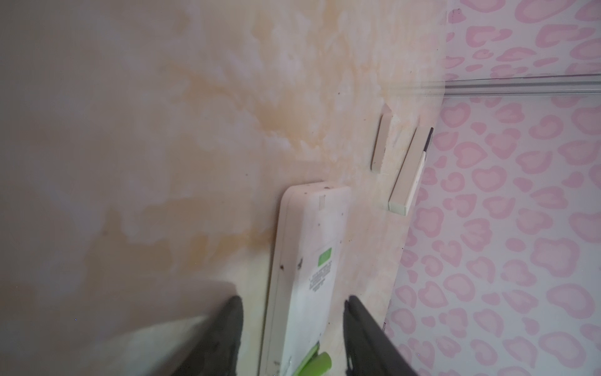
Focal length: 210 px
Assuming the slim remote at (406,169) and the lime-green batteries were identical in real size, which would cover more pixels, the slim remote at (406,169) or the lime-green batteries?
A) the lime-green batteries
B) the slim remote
A

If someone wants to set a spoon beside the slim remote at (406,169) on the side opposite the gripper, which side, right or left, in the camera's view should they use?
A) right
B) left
A

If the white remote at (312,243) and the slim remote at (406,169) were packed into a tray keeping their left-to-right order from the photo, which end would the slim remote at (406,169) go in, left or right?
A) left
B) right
B

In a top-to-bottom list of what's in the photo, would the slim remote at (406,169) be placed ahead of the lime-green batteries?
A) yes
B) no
A

